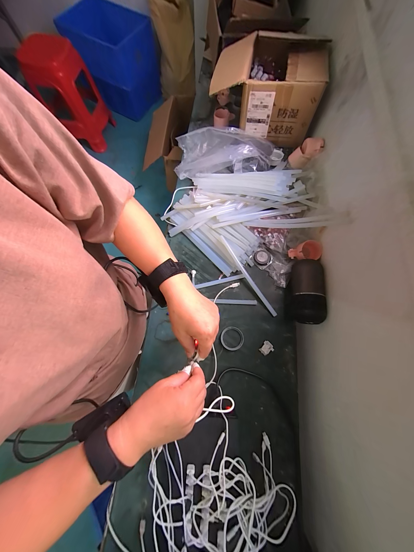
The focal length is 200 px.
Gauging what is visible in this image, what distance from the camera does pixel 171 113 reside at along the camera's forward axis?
127.5 centimetres

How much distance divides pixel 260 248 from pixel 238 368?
0.345 m

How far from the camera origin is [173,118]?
4.166 ft

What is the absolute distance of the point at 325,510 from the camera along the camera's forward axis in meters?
0.426

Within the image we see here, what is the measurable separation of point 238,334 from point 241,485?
28.4 cm

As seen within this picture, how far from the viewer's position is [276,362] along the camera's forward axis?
1.665 ft

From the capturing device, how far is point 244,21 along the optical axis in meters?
0.664

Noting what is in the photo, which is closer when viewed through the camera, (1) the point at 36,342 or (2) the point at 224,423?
(1) the point at 36,342

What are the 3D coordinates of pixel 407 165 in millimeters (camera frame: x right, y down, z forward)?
(331, -182, 325)

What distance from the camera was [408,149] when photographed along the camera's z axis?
320 mm

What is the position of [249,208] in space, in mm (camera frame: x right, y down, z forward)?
(126, -202, 591)

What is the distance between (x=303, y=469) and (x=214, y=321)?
52.6cm

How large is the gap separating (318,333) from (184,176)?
614 millimetres

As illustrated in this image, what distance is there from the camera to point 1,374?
0.507ft

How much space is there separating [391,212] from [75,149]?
48.3cm

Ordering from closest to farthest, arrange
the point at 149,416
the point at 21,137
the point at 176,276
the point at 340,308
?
the point at 21,137
the point at 149,416
the point at 176,276
the point at 340,308

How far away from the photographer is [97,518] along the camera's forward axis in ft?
2.517

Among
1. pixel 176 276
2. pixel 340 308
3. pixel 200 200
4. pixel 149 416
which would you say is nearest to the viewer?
pixel 149 416

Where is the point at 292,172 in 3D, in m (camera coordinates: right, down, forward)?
(0.258, -0.310, 0.592)

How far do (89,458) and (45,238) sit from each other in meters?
0.238

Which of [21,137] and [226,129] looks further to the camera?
[226,129]

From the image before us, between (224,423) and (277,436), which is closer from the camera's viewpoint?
(224,423)

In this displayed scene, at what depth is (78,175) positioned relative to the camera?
22.0 cm
